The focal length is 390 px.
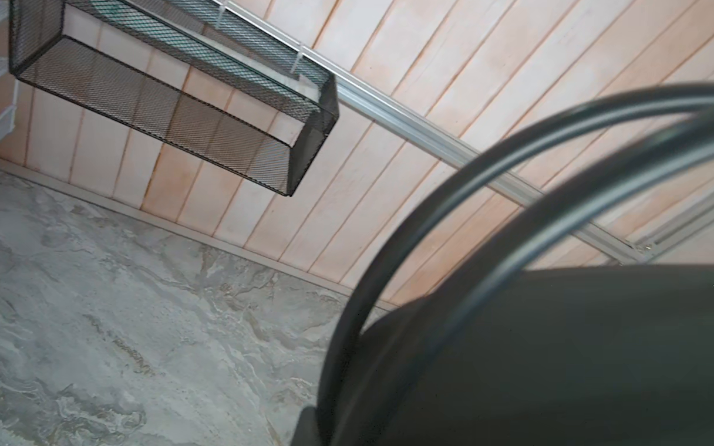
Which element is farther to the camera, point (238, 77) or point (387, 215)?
point (387, 215)

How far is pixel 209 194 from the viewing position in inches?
27.33

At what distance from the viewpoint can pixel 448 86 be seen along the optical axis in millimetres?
611

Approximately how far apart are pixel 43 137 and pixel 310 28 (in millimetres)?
454

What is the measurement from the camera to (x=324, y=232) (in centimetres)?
78.4

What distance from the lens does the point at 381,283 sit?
8.5 centimetres

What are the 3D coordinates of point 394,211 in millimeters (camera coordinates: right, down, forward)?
(68, -21, 771)

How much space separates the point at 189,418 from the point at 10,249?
0.333 metres

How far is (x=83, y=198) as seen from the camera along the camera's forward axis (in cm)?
63.2

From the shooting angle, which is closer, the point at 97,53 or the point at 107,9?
the point at 107,9

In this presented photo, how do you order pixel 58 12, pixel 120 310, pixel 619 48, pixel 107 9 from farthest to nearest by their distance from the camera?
pixel 619 48 → pixel 120 310 → pixel 58 12 → pixel 107 9

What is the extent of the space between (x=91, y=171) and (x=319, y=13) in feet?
1.489

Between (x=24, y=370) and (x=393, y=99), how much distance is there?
0.593 m

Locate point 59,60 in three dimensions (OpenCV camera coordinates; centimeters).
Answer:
(-34.8, -17.8, 42.7)

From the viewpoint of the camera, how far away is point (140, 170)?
2.120 ft

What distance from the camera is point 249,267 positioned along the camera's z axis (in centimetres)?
73.8

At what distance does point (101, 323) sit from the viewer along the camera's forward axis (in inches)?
21.05
